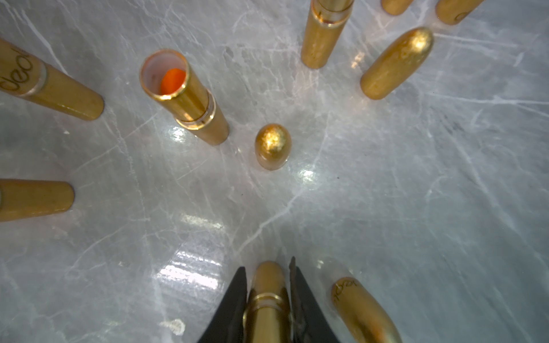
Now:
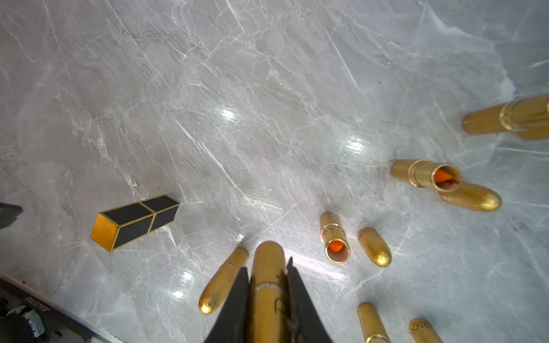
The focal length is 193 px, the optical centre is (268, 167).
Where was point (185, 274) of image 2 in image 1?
out of view
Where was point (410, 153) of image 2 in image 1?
hidden
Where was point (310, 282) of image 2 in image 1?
[180, 234]
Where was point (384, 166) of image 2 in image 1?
[293, 50]
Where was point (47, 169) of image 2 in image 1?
out of view
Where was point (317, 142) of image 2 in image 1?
[203, 16]
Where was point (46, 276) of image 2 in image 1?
out of view
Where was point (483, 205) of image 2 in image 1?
[410, 46]
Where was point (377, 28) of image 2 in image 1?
out of view
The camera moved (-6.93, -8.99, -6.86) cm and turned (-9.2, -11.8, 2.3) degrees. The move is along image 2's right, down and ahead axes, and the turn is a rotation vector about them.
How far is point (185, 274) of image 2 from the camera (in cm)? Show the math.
Match in image 1: out of view, so can't triangulate
Depth by eye ≈ 22.7 cm
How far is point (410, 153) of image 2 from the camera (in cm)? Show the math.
Match in image 1: hidden, so can't triangulate
Depth by eye ≈ 17.1 cm
